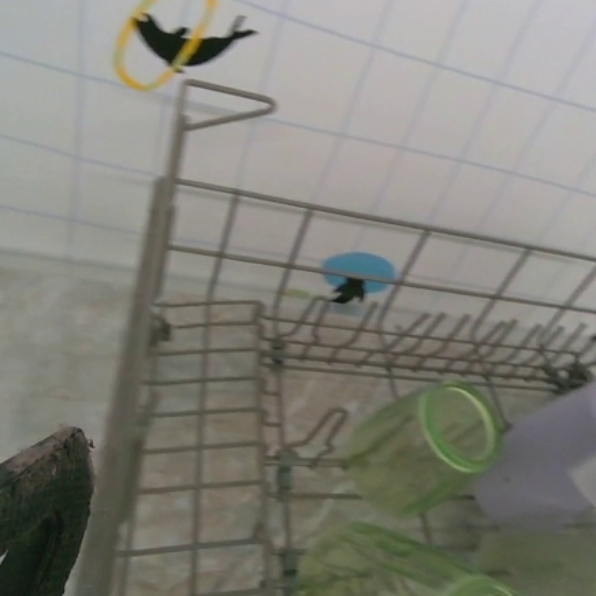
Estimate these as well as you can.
Suppose the lens faces south horizontally: is the lilac cup at [557, 465] more to the west or east of the image centre? -> west
Where should a robot be, right or left of the lilac cup at [557, 465], to pull it away from the side edge of the picture it's nearest? -> left
Shifting the gripper to the camera's right: is that moving closer to the green cup at [434, 447]? -> yes
